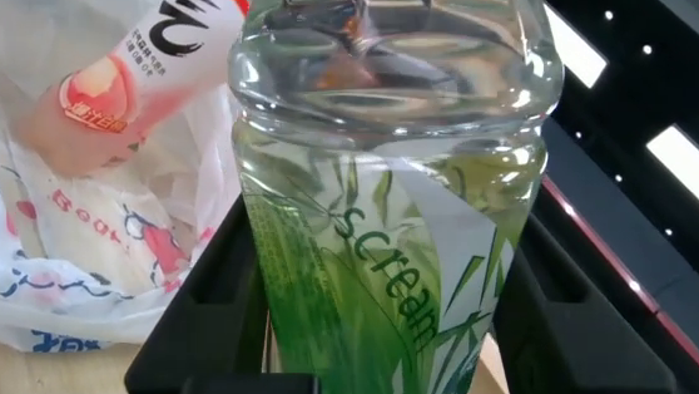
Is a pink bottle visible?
yes

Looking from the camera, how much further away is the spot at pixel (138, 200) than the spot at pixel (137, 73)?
83 mm

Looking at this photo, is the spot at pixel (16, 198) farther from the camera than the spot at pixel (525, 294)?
yes

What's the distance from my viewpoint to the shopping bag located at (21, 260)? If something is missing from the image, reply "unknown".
179 mm

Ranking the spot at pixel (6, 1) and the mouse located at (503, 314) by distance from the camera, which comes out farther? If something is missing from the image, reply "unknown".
unknown

